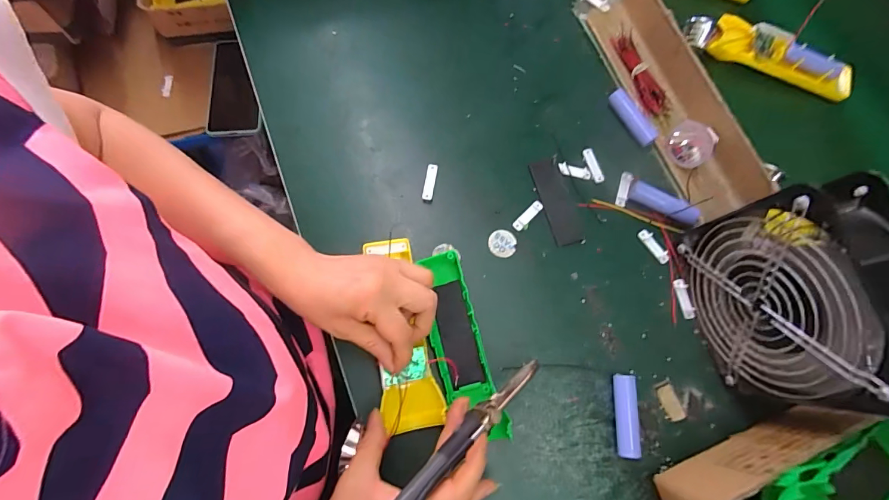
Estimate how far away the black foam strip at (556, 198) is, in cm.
40.3
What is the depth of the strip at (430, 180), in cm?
39.7
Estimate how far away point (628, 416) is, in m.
0.34
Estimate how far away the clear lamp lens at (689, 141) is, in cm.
40.5
